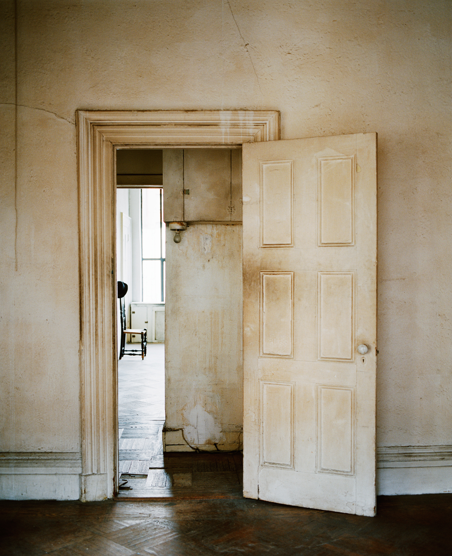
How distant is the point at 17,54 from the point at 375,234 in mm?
2838

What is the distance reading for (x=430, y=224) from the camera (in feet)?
10.1

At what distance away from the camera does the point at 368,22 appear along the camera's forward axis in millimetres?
3023

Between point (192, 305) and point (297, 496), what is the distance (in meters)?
1.94

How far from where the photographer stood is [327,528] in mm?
2641

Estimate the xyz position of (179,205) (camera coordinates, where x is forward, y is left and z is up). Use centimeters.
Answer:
(412, 45, 71)

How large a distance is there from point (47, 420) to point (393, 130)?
3.30 metres

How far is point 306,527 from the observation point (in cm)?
266

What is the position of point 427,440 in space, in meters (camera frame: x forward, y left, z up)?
(3.11, -1.49, -1.20)

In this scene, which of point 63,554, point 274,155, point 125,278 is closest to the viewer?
point 63,554

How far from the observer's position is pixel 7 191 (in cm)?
308

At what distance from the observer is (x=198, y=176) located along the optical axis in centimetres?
413

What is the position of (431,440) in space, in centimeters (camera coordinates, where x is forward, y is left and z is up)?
(311, -152, -120)

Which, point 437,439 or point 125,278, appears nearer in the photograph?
point 437,439

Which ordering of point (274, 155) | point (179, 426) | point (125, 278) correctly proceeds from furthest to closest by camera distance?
point (125, 278)
point (179, 426)
point (274, 155)

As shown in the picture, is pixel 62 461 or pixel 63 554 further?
pixel 62 461

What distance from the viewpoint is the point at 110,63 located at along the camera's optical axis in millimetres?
3043

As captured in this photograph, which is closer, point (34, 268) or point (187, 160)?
point (34, 268)

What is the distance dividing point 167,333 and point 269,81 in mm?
2431

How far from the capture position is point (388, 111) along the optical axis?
3055mm

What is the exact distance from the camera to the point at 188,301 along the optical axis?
416 cm

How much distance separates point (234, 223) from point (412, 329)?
190 centimetres

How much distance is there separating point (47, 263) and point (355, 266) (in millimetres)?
2186
